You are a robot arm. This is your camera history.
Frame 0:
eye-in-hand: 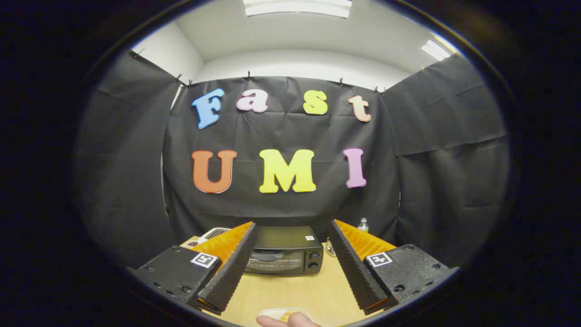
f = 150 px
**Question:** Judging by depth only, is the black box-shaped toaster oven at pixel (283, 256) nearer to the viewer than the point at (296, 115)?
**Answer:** Yes.

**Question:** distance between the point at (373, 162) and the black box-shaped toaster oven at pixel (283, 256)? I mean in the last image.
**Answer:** Around 0.947 m, point to point.

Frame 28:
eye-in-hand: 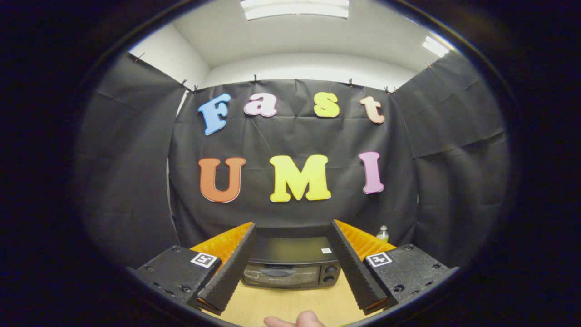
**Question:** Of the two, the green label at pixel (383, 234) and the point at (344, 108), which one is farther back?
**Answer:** That's the point at (344, 108).

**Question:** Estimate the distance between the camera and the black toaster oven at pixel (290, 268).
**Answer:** It's about 0.342 m away.

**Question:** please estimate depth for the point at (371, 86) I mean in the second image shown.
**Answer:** The depth is 1.128 m.

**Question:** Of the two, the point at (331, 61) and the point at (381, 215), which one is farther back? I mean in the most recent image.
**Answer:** The point at (331, 61) is further.

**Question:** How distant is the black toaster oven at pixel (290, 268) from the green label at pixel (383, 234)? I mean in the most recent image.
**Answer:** They're about 0.441 m apart.

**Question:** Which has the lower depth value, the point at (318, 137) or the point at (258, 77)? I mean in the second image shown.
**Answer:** The point at (318, 137).

